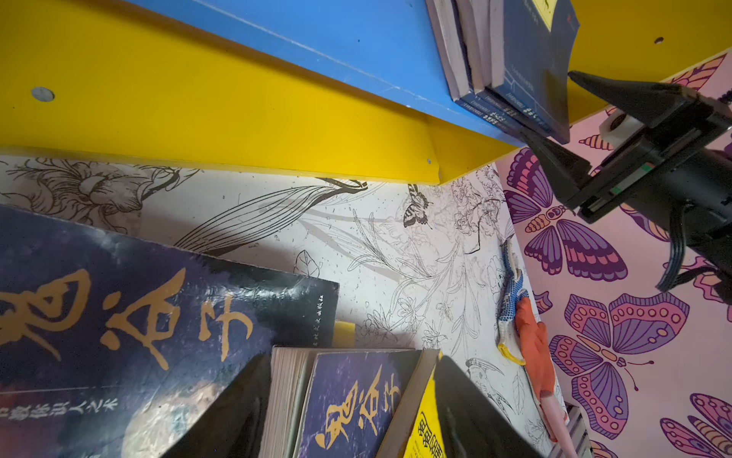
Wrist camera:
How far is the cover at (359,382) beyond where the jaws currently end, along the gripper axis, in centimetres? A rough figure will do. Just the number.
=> 6
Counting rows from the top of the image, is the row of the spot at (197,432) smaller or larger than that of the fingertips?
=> Larger
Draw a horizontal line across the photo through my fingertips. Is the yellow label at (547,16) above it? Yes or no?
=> Yes
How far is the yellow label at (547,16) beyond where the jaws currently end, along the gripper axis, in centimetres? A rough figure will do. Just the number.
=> 25
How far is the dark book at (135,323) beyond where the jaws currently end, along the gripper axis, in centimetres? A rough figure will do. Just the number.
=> 4
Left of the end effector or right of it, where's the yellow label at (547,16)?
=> right
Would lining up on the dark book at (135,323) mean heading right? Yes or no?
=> No
